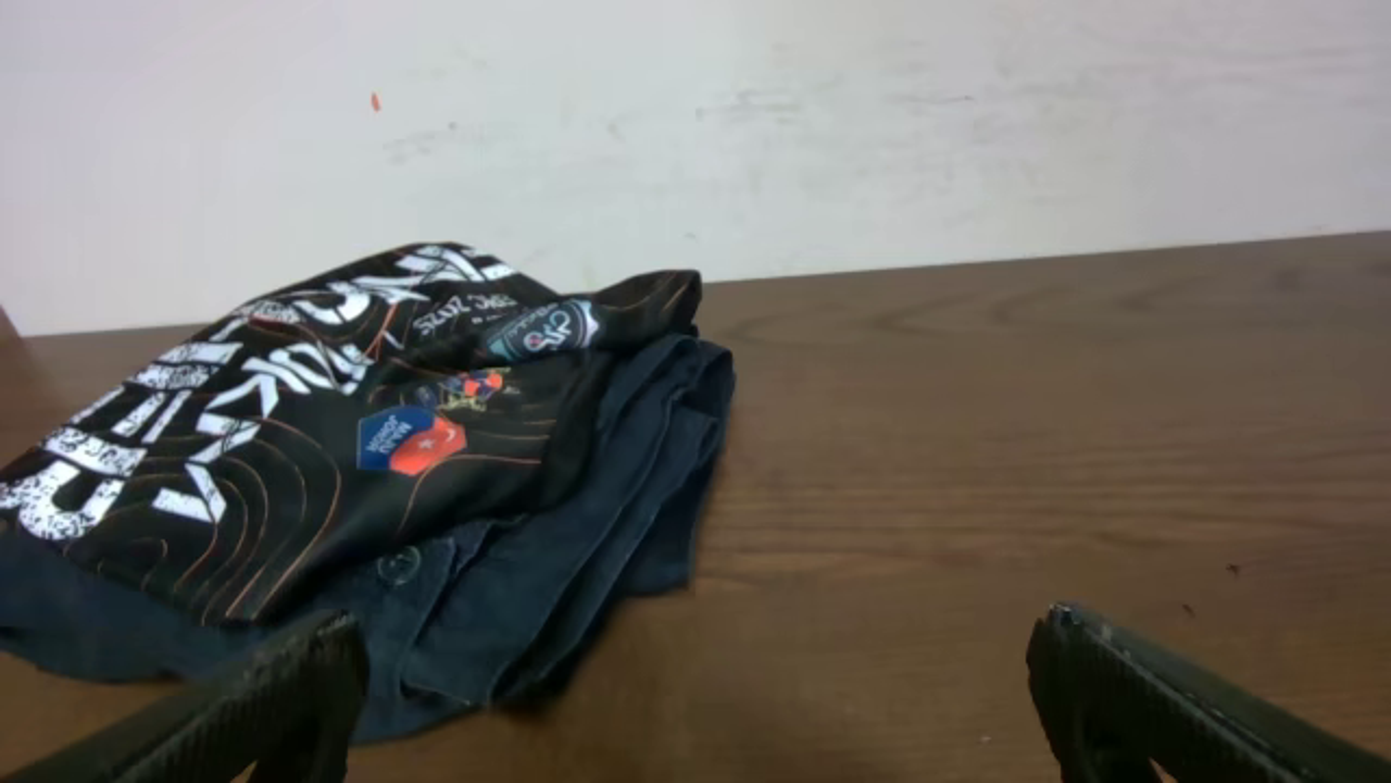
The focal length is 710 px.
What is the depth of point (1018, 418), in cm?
42.1
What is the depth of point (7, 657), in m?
0.303
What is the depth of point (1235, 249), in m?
0.621
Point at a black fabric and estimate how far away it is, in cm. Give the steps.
Location: (364, 416)
Edge pixels: (48, 545), (698, 284)
Size in pixels = √((698 - 48)² + (545 - 284)²) = 700 px
True size ≈ 28.1 cm
Depth = focal length × true size / size in pixels = 710 × 28.1 / 700 = 28.5 cm
